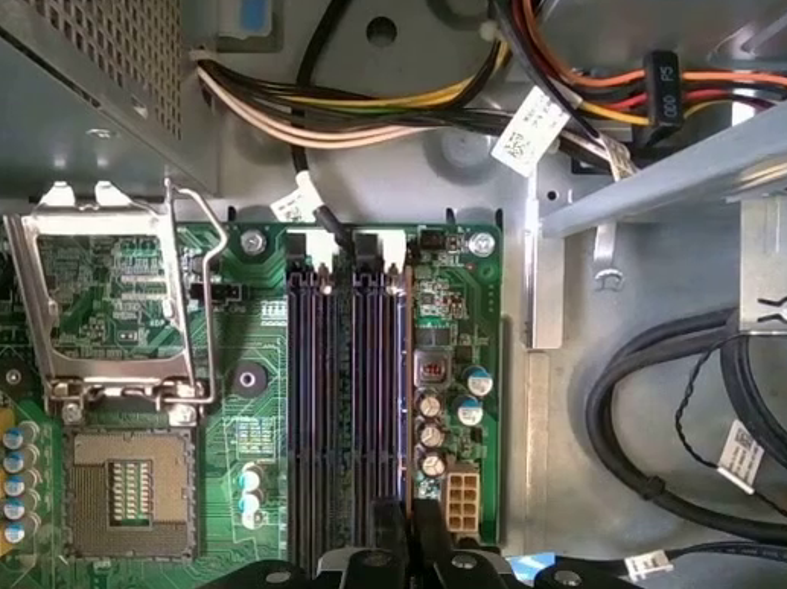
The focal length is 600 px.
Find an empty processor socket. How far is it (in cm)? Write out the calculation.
Pixel: (130, 492)
Opposite edges: (131, 431), (131, 556)
Size in the image = 556 - 431 = 125 px
Real size ~ 4.1 cm
Depth = focal length * real size / size in the image = 600 * 4.1 / 125 = 19.7 cm
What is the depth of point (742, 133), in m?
0.090
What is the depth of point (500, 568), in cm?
11.5
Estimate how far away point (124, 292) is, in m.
0.190
